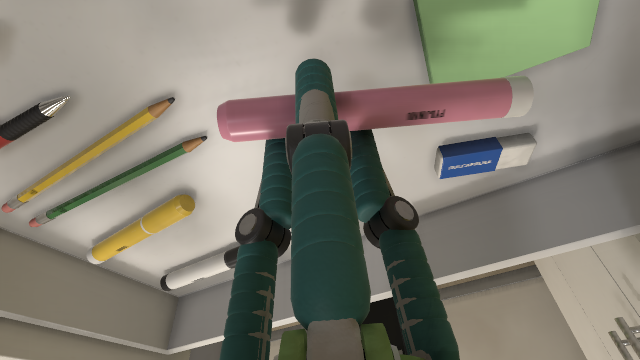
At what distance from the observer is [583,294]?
32.09 inches

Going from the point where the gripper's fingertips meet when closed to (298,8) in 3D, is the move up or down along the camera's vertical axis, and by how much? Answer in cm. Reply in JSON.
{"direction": "up", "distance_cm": 6.0}

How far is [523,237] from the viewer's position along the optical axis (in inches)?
9.17

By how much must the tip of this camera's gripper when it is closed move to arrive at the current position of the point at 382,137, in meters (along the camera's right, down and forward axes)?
(0.042, -0.009, 0.081)

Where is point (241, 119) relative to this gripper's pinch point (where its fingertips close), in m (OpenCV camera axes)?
(-0.029, -0.004, -0.008)

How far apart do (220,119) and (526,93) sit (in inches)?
4.64

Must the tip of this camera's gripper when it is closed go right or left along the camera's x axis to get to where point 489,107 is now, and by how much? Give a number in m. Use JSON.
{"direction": "right", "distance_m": 0.066}

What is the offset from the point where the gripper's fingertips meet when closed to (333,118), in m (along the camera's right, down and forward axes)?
(0.005, 0.001, -0.037)

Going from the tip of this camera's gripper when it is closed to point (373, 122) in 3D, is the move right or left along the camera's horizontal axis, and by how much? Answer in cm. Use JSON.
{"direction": "right", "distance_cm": 2.2}

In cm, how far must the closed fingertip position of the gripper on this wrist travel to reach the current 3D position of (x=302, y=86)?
2.6

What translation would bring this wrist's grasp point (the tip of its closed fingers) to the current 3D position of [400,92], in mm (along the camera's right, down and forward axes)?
(32, -15, -6)

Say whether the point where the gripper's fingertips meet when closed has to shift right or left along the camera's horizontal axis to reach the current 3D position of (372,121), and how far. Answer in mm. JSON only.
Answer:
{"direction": "right", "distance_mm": 21}

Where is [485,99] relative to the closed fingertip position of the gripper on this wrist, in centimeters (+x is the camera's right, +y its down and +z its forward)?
(6.4, -1.2, -0.7)

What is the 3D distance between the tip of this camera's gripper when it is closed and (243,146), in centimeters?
9.4

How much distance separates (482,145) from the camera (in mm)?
214

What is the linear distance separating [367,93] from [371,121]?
0.011m

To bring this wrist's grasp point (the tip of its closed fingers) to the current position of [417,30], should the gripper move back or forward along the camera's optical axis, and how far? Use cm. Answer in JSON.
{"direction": "forward", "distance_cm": 2.9}

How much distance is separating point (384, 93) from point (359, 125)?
0.015 meters

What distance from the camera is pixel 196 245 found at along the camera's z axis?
0.299 meters

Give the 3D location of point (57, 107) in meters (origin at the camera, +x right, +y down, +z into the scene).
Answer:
(-0.140, -0.039, 0.172)
